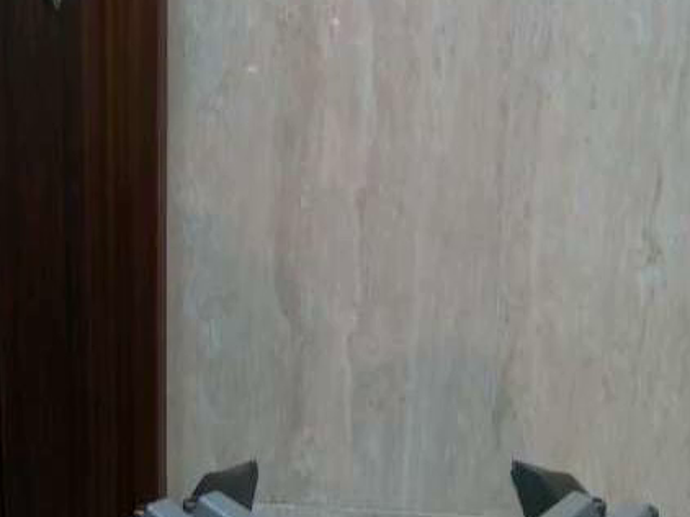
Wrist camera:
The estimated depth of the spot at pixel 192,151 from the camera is 37.8 cm.
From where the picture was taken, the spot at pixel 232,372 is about 38.7 cm away.
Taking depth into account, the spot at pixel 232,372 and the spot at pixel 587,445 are 27.0 cm apart.
